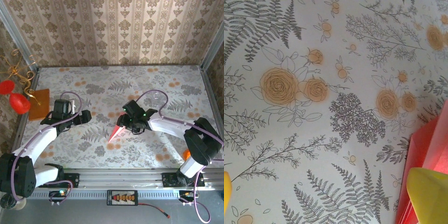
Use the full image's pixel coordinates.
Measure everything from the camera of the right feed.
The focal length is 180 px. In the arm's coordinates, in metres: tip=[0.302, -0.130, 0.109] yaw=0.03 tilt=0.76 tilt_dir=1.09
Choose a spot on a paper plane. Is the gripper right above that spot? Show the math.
Paper plane: pixel (439, 139)
Where the gripper would land: (278, 165)
Error right in the image ≈ 0.218 m
Error up in the image ≈ 0.024 m
Image right, in the arm's axes = (cos(yaw), sin(yaw)) = (cos(0.03), sin(0.03)) = (1.000, 0.030)
Image up, in the arm's axes = (-sin(yaw), cos(yaw)) = (-0.030, 1.000)
Move = error right * image right + error up * image up = 0.218 * (1.000, 0.030) + 0.024 * (-0.030, 1.000) = (0.217, 0.031) m
Goal = tip + move = (0.302, -0.130) + (0.217, 0.031) = (0.519, -0.099) m
Distance to move = sqrt(0.217^2 + 0.031^2) = 0.219 m
Lined up (within 0.02 m)? 0.219 >= 0.02, so no
